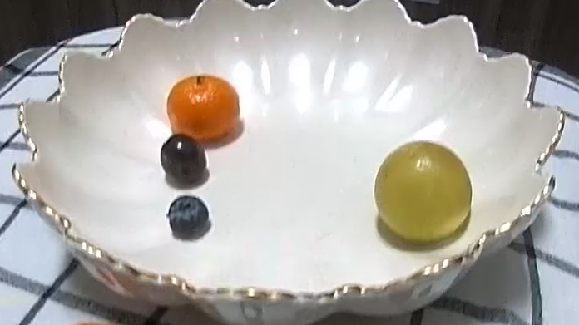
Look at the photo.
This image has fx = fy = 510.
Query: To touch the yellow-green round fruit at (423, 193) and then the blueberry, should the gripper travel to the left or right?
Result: left
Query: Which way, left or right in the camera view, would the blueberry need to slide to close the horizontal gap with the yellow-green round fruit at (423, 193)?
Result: right
